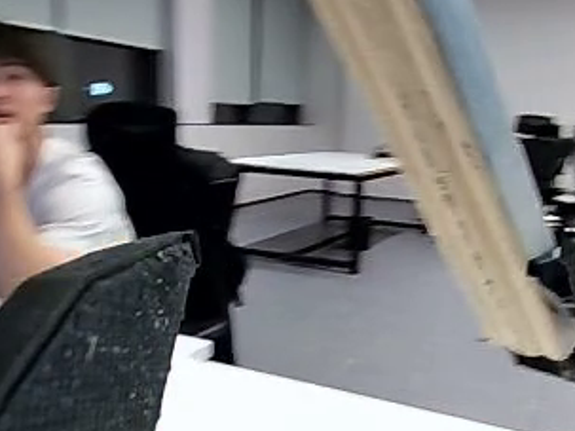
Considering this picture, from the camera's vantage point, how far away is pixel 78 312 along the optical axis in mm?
69

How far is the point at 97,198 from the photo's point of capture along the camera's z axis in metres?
1.084

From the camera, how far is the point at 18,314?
69mm

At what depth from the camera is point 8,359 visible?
62 millimetres

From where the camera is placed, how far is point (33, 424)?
0.060 metres

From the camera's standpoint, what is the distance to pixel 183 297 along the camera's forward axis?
101 mm

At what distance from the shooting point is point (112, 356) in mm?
75

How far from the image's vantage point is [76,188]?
1.078 meters

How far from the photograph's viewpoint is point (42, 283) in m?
0.073
